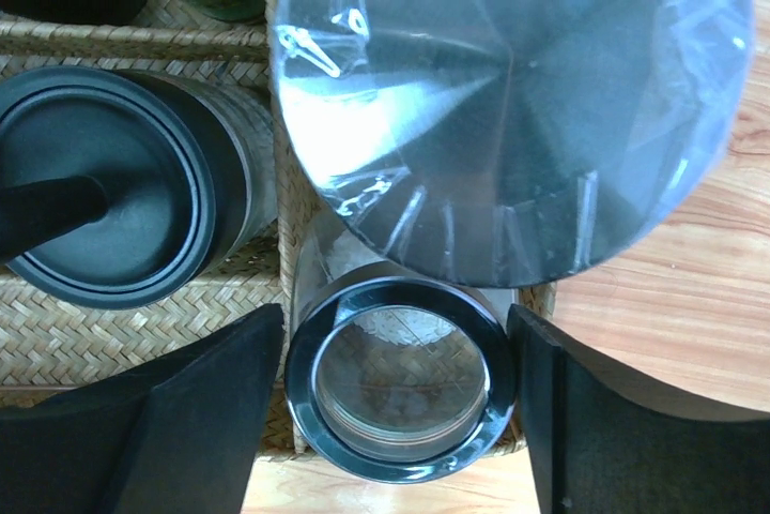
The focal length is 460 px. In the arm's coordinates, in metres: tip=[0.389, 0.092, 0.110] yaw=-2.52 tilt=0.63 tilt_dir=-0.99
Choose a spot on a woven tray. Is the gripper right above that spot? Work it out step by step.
Woven tray: at (43, 345)
Going straight down, the gripper lands at: (393, 314)
Offset right in the image ≈ -0.189 m
Offset up in the image ≈ -0.049 m
Image right, in the arm's axes = (cos(yaw), sin(yaw)) = (cos(-2.52), sin(-2.52)) = (-0.813, -0.582)
Image up, in the arm's axes = (-sin(yaw), cos(yaw)) = (0.582, -0.813)
Move = offset right × image right + offset up × image up = -0.189 × (-0.813, -0.582) + (-0.049) × (0.582, -0.813) = (0.125, 0.150) m
Goal = tip + move = (0.389, 0.092) + (0.125, 0.150) = (0.514, 0.242) m
Length of the move = √(0.125² + 0.150²) = 0.195 m
Lined up (within 0.02 m)? 0.195 ≥ 0.02, so no
